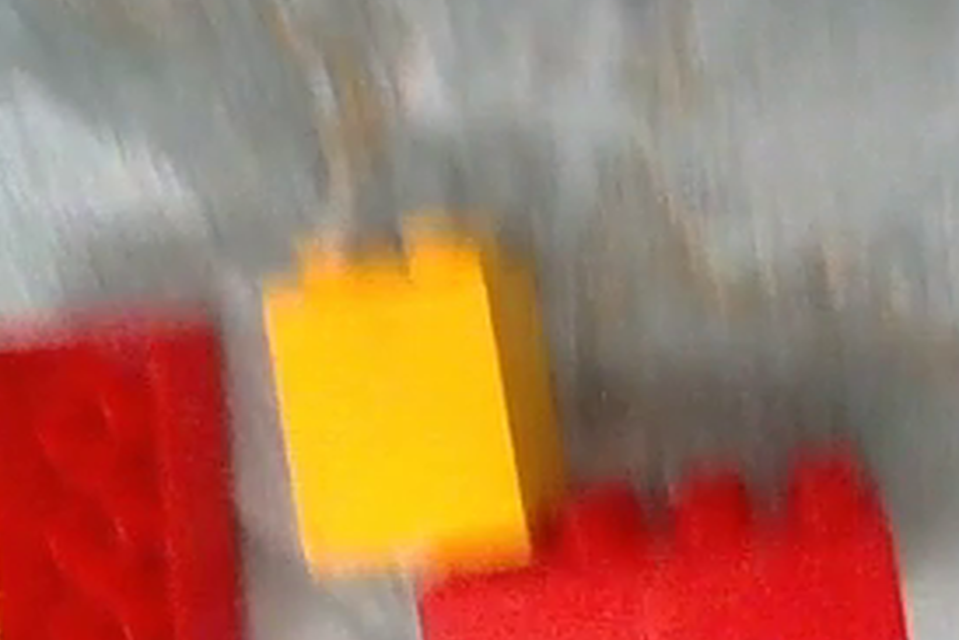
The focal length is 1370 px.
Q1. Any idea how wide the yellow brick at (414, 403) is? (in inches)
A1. I'd say 1.6 in.

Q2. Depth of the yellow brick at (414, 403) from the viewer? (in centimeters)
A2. I'd say 18.4 cm.

